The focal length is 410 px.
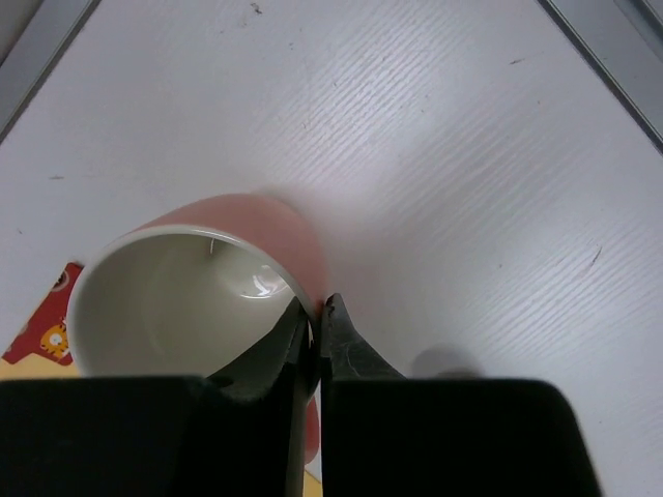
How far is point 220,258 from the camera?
0.205 meters

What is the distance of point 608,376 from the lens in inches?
8.69

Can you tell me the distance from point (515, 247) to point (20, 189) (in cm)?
28.9

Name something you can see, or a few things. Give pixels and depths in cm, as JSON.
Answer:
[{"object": "metal rail", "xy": [611, 53], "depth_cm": 18.7}, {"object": "cup", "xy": [177, 300], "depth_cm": 18.1}]

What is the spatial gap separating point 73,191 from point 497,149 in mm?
240

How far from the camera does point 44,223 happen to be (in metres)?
0.248

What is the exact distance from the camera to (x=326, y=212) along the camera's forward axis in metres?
0.222

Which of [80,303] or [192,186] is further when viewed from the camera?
[192,186]

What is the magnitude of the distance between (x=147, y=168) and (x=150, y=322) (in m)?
0.105

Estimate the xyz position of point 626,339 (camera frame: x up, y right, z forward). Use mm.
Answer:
(-46, 155, 215)

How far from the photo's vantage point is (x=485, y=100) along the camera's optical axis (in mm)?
198

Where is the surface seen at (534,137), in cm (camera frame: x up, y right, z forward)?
(5.6, 9.8, 19.9)

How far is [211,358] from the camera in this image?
178 millimetres

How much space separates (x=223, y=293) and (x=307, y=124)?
3.80 inches

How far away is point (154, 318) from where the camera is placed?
16.7 cm

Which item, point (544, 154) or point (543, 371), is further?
point (543, 371)

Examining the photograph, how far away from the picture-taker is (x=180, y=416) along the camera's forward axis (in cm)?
3.2
